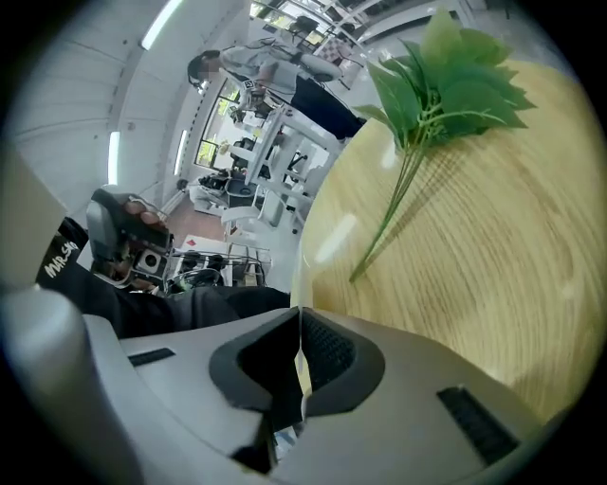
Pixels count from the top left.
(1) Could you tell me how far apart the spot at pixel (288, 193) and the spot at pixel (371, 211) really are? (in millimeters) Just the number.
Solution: 1095
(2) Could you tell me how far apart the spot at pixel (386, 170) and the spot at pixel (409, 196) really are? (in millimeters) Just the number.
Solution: 51
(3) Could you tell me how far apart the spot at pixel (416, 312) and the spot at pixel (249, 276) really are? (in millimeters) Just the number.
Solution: 2638
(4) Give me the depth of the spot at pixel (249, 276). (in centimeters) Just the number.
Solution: 243.9
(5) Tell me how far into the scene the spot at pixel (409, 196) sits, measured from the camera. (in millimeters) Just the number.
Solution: 128
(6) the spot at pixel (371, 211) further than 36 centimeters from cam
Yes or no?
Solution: no
